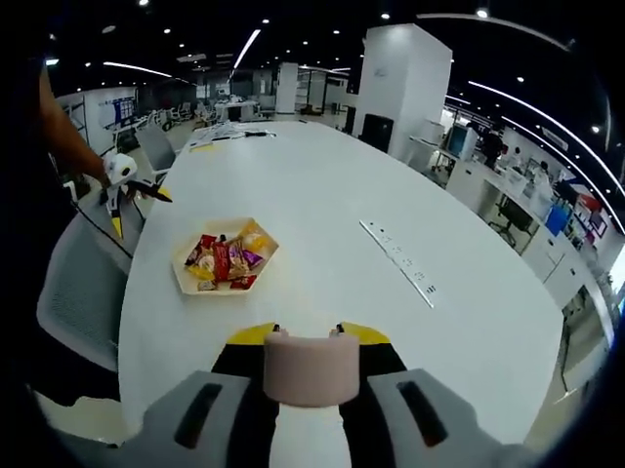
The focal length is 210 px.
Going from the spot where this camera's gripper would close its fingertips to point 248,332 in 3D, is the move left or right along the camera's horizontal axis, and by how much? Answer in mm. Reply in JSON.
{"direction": "left", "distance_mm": 42}

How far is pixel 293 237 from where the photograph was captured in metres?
0.46

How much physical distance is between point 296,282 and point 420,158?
335.8cm

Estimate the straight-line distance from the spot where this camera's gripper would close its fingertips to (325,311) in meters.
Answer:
0.21

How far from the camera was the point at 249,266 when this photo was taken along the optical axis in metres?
0.36

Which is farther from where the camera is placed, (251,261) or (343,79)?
(343,79)

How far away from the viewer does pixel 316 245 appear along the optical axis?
1.476 feet

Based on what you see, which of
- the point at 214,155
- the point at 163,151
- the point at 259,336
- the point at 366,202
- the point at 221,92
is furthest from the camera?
the point at 221,92

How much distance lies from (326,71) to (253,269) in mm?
7079

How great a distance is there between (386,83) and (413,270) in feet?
10.29

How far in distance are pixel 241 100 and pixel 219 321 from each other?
21.210ft

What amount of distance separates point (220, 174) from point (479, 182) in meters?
2.32

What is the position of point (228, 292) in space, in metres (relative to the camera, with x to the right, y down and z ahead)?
(-0.131, 0.089, 0.304)

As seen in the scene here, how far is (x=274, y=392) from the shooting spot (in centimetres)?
5.2

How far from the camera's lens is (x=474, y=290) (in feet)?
1.22

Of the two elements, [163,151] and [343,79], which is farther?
[343,79]

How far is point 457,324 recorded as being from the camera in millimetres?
304

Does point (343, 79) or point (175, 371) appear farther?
point (343, 79)

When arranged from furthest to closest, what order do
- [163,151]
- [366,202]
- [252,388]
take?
[163,151], [366,202], [252,388]

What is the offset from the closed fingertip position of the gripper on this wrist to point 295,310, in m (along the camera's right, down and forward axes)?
(-0.035, 0.065, 0.194)

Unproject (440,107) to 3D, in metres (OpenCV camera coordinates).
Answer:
(2.127, -2.100, 2.349)

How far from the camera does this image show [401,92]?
2108 millimetres

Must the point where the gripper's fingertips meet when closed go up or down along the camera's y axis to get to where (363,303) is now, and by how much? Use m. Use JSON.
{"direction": "down", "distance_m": 0.063}

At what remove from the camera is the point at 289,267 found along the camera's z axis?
0.39m

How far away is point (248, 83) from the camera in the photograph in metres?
5.04

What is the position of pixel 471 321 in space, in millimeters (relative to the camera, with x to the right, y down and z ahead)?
(337, 177, 306)

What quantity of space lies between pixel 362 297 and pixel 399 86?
303.1cm
